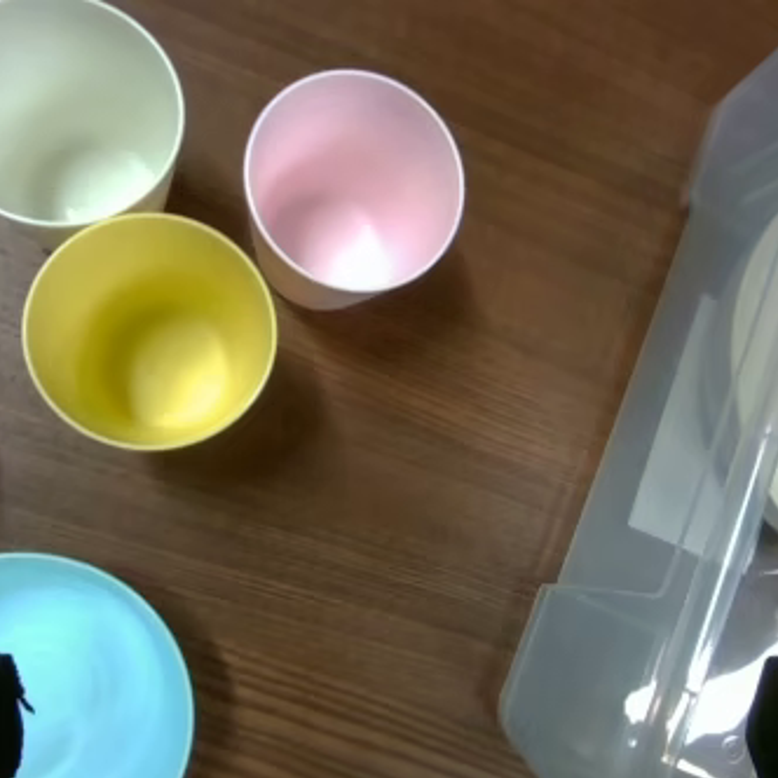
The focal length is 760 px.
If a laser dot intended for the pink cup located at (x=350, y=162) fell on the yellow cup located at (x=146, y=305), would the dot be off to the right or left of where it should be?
left
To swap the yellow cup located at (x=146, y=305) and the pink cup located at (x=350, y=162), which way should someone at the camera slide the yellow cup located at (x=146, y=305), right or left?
right
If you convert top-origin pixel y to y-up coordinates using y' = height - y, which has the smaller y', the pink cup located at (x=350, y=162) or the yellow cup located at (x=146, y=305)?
the yellow cup
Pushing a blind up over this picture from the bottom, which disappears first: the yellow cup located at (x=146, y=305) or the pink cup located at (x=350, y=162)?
the yellow cup
